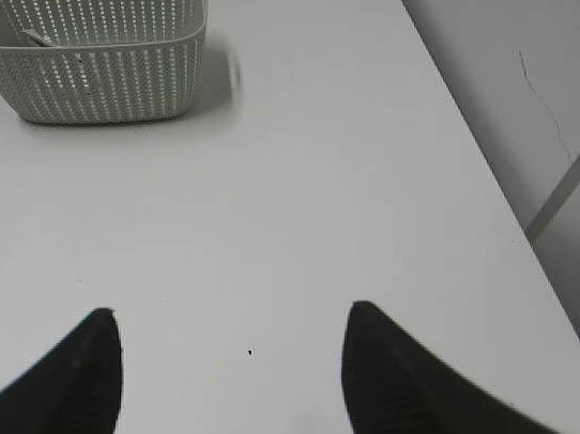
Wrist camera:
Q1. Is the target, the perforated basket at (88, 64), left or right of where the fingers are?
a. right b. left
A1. b

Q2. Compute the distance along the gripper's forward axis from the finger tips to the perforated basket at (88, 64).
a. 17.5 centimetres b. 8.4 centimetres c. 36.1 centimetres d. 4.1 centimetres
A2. c

